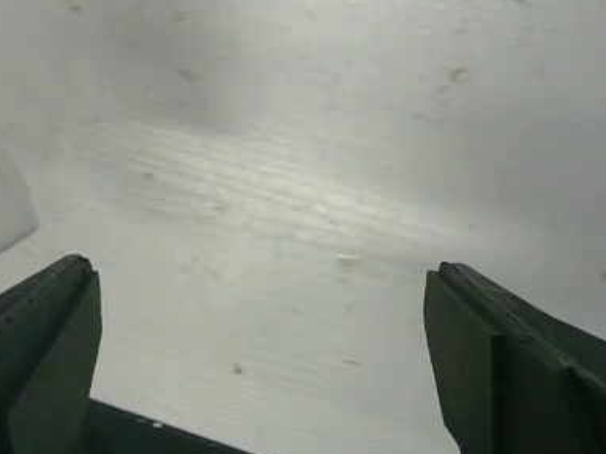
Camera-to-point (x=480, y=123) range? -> ~24.7 centimetres
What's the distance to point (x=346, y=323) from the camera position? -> ~27.9 centimetres
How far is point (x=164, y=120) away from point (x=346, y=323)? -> ~11.0 centimetres
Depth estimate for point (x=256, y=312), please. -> ~28.7 centimetres
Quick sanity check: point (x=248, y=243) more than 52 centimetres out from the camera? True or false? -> false
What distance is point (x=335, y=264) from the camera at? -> ~27.4 centimetres
